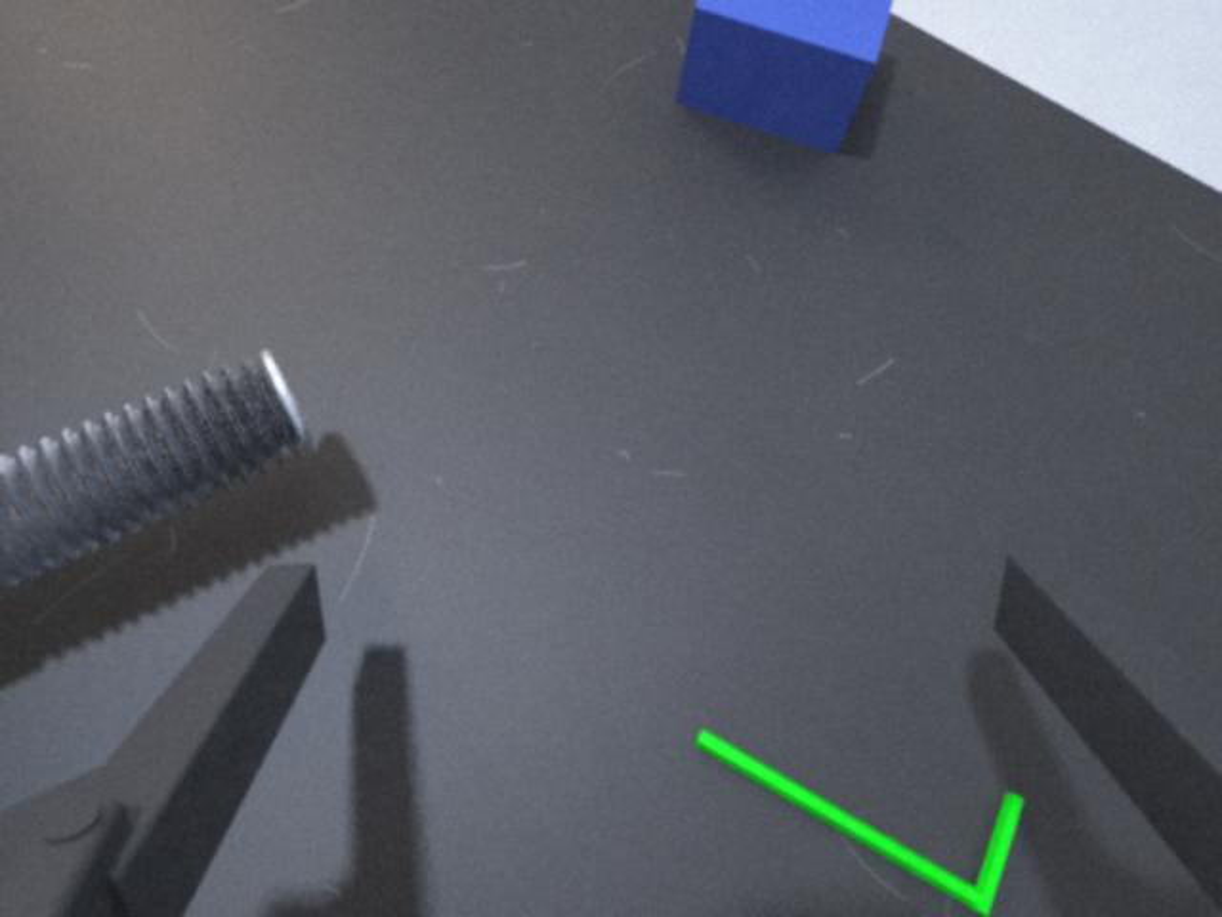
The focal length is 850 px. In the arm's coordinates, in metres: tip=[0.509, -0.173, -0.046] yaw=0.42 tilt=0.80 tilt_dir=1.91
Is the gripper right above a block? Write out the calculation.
Block: at (783, 63)
Going straight down, the gripper lands at: (637, 645)
Offset right in the picture ≈ 0.037 m
Offset up in the picture ≈ 0.129 m
Picture right, in the arm's axes = (cos(yaw), sin(yaw)) = (cos(0.42), sin(0.42)) = (0.913, 0.408)
Picture up, in the arm's axes = (-sin(yaw), cos(yaw)) = (-0.408, 0.913)
Move = offset right * picture right + offset up * picture up = 0.037 * (0.913, 0.408) + 0.129 * (-0.408, 0.913) = (-0.019, 0.133) m
New position = tip + move = (0.509, -0.173) + (-0.019, 0.133) = (0.490, -0.040) m
Distance to move = sqrt((-0.019)^2 + 0.133^2) = 0.134 m
Lined up (within 0.02 m)? 0.134 >= 0.02, so no
